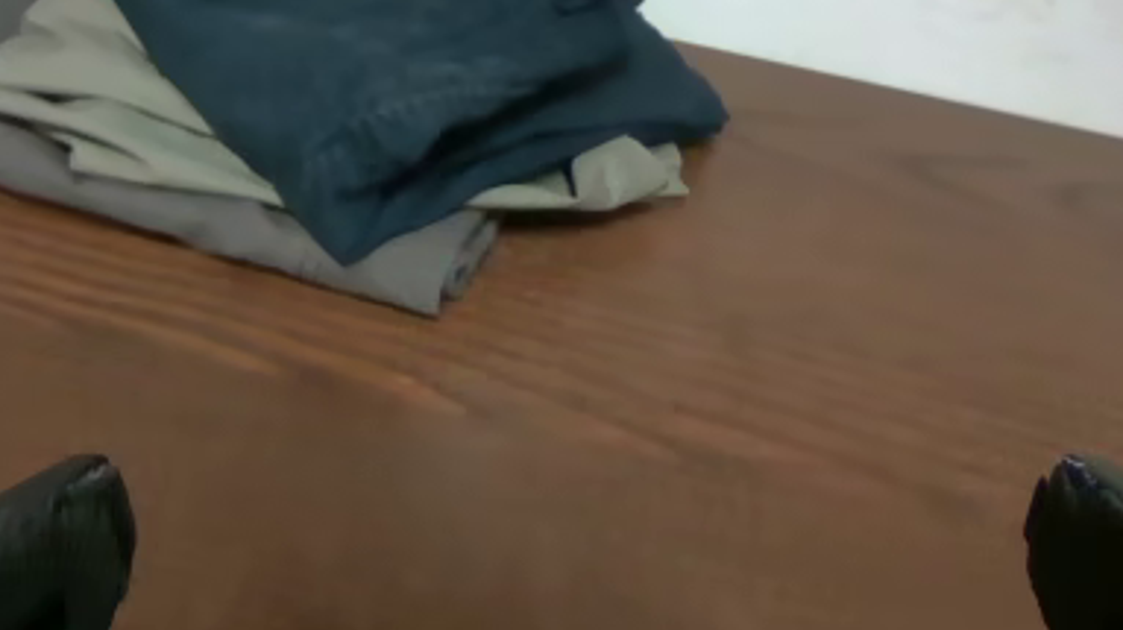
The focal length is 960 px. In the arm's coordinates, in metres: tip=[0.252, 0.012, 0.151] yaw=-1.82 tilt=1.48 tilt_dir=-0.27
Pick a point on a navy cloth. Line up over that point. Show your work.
Navy cloth: pixel (376, 13)
Going straight down, the gripper lands: below the picture
Offset right in the picture ≈ -0.073 m
Offset up in the picture ≈ 0.321 m
Picture right, in the arm's axes = (cos(yaw), sin(yaw)) = (cos(-1.82), sin(-1.82)) = (-0.247, -0.969)
Picture up, in the arm's axes = (-sin(yaw), cos(yaw)) = (0.969, -0.247)
Move = offset right · picture right + offset up · picture up = -0.073 · (-0.247, -0.969) + 0.321 · (0.969, -0.247) = (0.329, -0.009) m
New position = tip + move = (0.252, 0.012) + (0.329, -0.009) = (0.581, 0.003) m
Length of the move = √(0.329² + (-0.009)²) = 0.329 m
Lined up before moving (within 0.02 m)? 0.329 ≥ 0.02, so no
